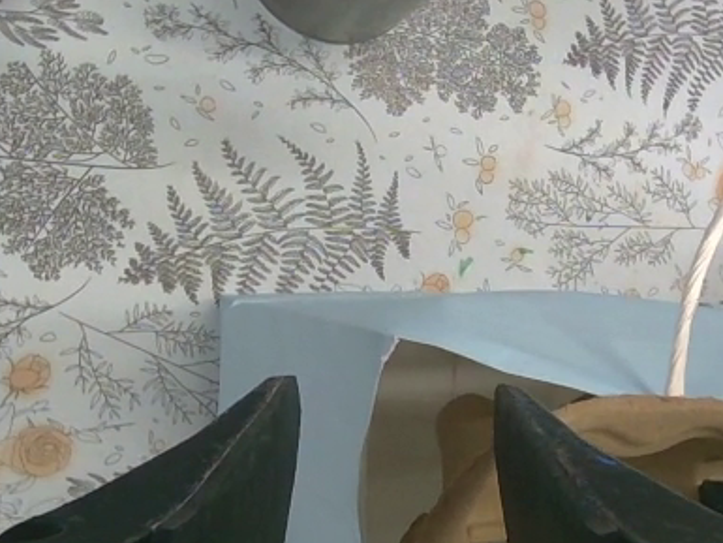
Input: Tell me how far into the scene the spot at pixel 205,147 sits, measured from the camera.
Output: 38.7 cm
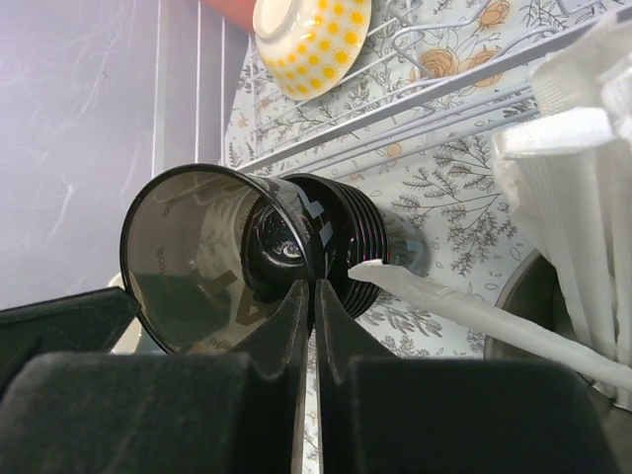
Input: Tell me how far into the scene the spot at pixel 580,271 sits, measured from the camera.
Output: 10.4 cm
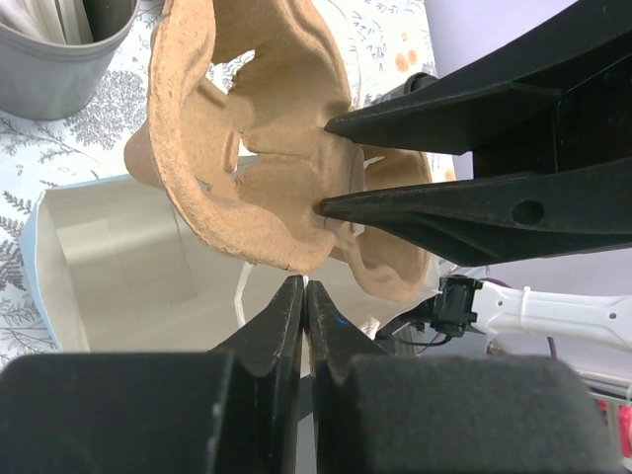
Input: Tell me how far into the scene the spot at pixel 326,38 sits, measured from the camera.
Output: 15.7 cm
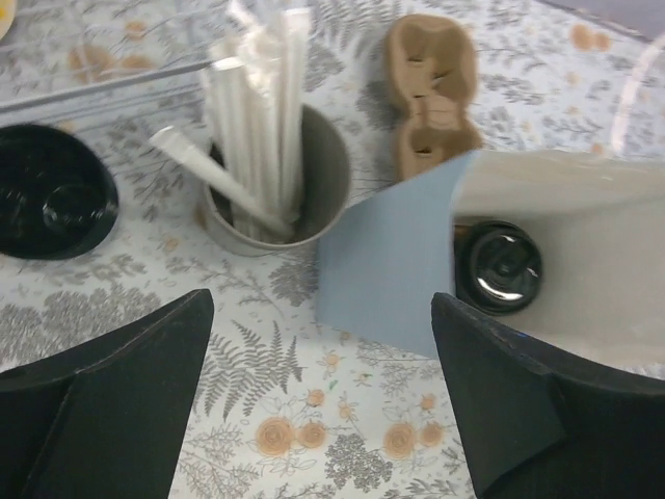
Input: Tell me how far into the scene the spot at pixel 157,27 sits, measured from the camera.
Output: 40.6 cm
